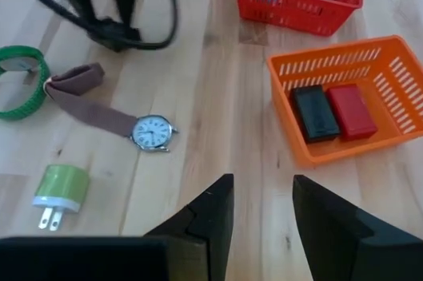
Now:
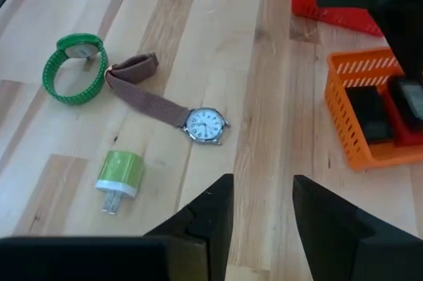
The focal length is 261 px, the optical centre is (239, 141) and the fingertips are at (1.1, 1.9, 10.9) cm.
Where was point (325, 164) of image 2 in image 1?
[275, 164]
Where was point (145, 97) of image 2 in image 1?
[89, 108]
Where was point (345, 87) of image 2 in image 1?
[289, 88]
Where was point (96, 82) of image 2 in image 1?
[35, 95]
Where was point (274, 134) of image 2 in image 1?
[223, 138]
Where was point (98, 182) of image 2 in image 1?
[36, 198]
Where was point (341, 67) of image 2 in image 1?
[283, 68]
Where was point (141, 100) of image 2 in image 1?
[85, 112]
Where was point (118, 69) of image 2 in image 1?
[59, 81]
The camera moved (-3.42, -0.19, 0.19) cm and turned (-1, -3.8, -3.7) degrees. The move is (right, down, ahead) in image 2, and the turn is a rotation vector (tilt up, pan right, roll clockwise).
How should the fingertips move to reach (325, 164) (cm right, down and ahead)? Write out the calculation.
Match in image 1: (275, 164)
Lens distortion: small
Without the rotation = (275, 164) rotated by (1, 3.8, 3.7) degrees = (291, 163)
Parallax in x = 291 − 325 = -34 px
Pixels from centre = 291 − 239 = 52 px
Depth = (focal length × move right − pixels from centre × move ahead) ÷ parallax = (261 × (-3.42) − 52 × 0.19) ÷ (-34) = (-892.62 − 9.88) ÷ (-34) = -902.5 ÷ (-34) = 26.5 cm
Right of the camera = (x − centre x) × depth ÷ focal length = (325 − 239) × 26.5 ÷ 261 = 8.7 cm
Down from the camera = (y − centre y) × depth ÷ focal length = (164 − 141) × 26.5 ÷ 261 = 2.3 cm
From the fingertips = (right, down, depth) − fingertips = (8.7, 2.3, 26.5) − (1.1, 1.9, 10.9) = (7.6, 0.4, 15.6) cm
Between the fingers? no
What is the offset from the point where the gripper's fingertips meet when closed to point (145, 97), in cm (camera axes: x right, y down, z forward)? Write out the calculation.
Match in image 1: (89, 108)
Lens distortion: small
Without the rotation = (89, 108) rotated by (1, 3.8, 3.7) degrees = (113, 96)
Parallax in x = 113 − 145 = -32 px
Pixels from centre = 113 − 239 = -126 px
Depth = (focal length × move right − pixels from centre × move ahead) ÷ parallax = (261 × (-3.42) − (-126) × 0.19) ÷ (-32) = (-892.62 − (-23.94)) ÷ (-32) = -868.68 ÷ (-32) = 27.1 cm
Right of the camera = (x − centre x) × depth ÷ focal length = (145 − 239) × 27.1 ÷ 261 = -9.8 cm
Down from the camera = (y − centre y) × depth ÷ focal length = (97 − 141) × 27.1 ÷ 261 = -4.6 cm
From the fingertips = (right, down, depth) − fingertips = (-9.8, -4.6, 27.1) − (1.1, 1.9, 10.9) = (-10.9, -6.5, 16.2) cm
Between the fingers? no
